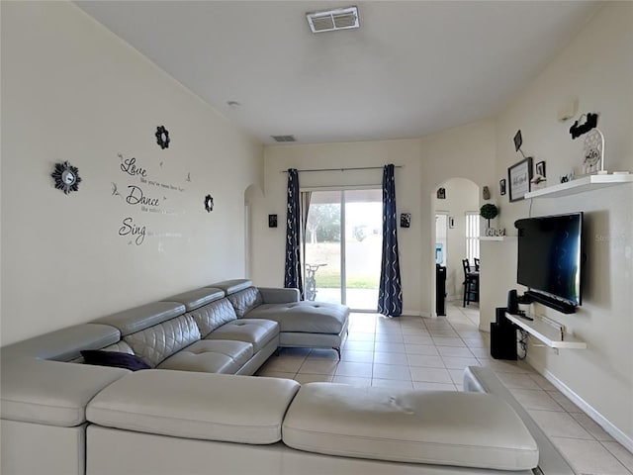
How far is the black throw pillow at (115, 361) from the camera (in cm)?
185.2
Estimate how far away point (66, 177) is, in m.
2.21
